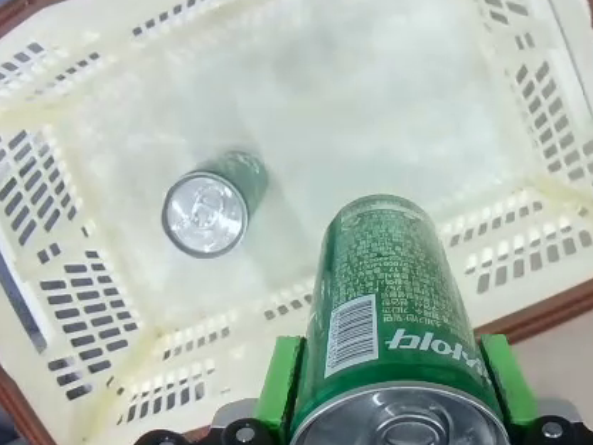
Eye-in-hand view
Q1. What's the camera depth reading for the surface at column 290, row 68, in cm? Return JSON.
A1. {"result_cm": 39.9}

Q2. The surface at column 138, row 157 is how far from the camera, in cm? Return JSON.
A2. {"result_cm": 42.7}

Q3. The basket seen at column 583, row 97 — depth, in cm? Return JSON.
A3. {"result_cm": 23.9}

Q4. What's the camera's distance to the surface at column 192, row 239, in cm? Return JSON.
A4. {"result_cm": 30.1}

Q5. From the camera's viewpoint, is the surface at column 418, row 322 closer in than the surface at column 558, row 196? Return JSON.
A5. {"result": true}

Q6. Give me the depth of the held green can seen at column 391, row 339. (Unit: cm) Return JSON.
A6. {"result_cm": 11.3}

